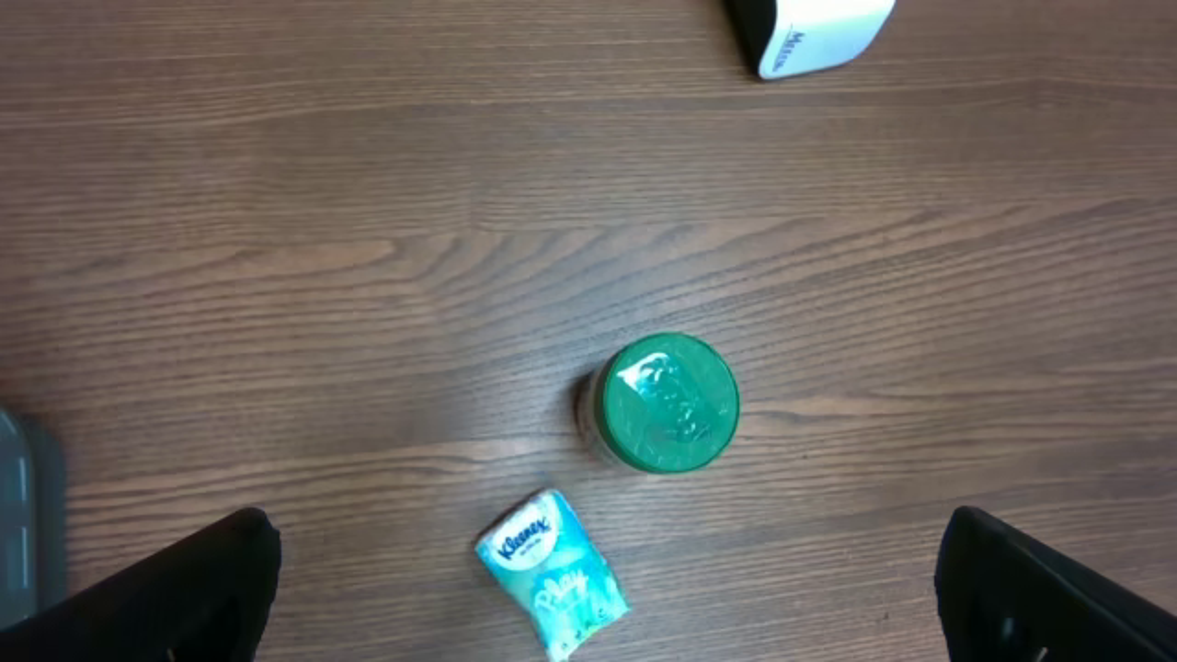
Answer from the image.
From the lens, the jar is about 0.271 meters away.
The packet has a depth from the camera of 0.302 meters.
A gripper closing on the jar needs an opening of about 0.069 meters.
A string stretched from the packet near 541,558 to the jar near 659,398 would measure 0.106 meters.
